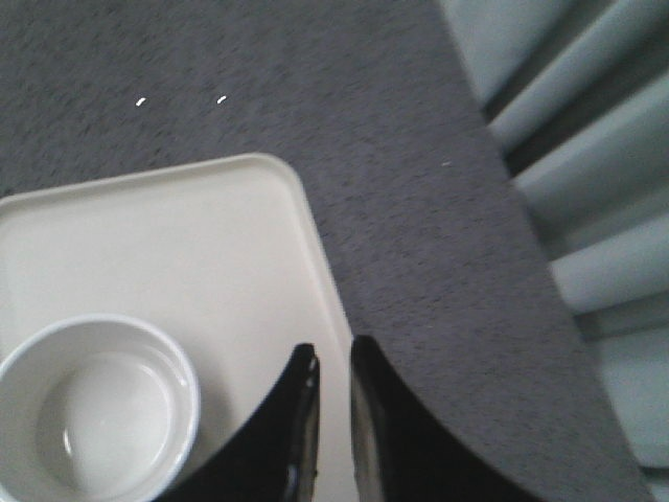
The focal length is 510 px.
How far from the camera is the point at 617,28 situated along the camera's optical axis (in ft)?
1.188

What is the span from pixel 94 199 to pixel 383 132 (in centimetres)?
23.7

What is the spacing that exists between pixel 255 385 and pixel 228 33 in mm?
287

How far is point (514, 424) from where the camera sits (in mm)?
394

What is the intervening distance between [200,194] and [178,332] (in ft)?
0.334

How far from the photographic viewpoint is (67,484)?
290 mm

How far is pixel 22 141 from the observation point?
35.5 cm

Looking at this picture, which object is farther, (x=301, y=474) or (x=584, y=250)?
(x=584, y=250)

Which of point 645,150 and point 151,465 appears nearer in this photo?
point 151,465

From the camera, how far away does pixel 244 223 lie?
38.0 centimetres

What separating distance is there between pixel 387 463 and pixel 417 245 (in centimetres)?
35.1

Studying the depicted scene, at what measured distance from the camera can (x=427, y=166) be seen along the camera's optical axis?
0.451 m

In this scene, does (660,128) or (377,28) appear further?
(377,28)

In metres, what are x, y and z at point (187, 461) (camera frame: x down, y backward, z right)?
(0.134, -0.313, -0.087)

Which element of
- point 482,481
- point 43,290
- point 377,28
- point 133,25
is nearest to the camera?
point 482,481

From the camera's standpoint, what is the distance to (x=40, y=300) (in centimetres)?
32.4

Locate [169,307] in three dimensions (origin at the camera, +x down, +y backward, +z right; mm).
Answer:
(46, -345, -108)

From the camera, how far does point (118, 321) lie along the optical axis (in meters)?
0.295

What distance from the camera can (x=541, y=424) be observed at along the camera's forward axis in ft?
1.313

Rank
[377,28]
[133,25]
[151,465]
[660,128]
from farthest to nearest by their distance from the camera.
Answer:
[377,28]
[133,25]
[660,128]
[151,465]

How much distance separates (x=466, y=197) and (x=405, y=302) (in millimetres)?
118

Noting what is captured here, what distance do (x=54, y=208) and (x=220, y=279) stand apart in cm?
11.7

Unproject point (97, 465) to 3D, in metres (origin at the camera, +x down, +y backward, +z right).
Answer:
(0.131, -0.299, -0.135)
